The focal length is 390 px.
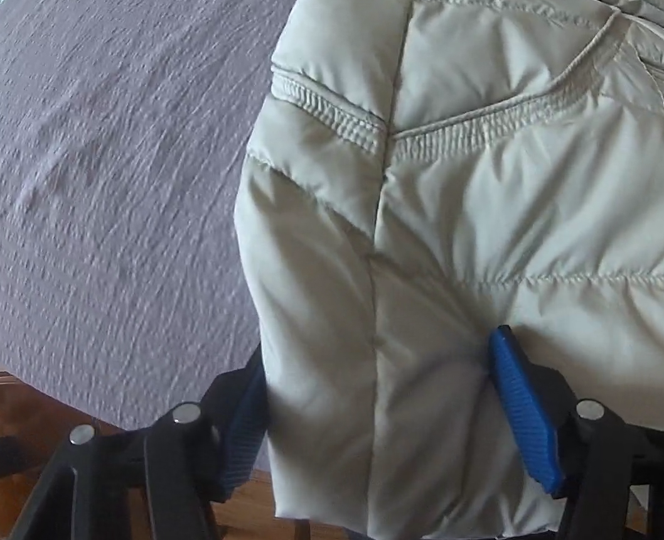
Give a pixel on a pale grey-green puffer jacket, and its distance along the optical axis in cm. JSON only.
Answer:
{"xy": [518, 183], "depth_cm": 9.9}

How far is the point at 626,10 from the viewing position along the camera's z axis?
0.13 metres

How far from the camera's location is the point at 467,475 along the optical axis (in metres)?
0.10

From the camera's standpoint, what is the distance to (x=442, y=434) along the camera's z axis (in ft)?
0.31

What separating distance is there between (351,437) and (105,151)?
0.459 ft

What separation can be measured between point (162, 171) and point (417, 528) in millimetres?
148

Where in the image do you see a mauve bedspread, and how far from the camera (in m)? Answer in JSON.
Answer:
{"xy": [98, 134], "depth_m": 0.136}

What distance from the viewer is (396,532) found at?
90 mm

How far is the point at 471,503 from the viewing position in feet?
0.30

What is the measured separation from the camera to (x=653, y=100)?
0.10m

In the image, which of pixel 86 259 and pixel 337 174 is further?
pixel 86 259

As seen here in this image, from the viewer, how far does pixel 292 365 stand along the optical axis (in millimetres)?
93

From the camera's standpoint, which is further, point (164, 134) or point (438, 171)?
point (164, 134)

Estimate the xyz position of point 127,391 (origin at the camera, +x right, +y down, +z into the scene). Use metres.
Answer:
(-0.075, 0.044, 0.120)

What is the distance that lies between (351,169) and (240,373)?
0.06 m

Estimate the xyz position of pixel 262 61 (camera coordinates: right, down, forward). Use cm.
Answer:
(-3.3, -8.8, 14.7)

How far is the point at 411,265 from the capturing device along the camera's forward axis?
0.334ft

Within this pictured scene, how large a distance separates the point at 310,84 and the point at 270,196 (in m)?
0.04

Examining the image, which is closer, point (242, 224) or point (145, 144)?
point (242, 224)
